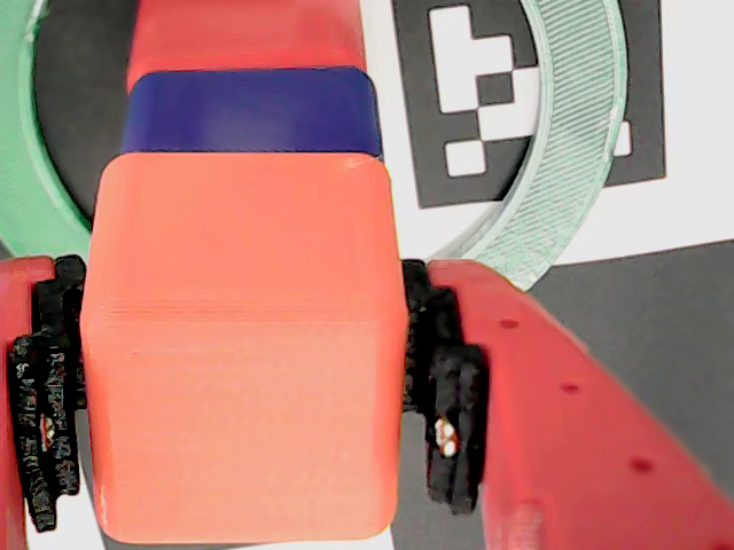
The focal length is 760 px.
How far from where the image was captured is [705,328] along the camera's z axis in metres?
0.15

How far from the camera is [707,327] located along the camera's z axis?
0.15 meters

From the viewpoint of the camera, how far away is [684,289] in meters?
0.15

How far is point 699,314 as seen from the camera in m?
0.15

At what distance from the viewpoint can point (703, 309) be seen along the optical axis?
0.15 metres
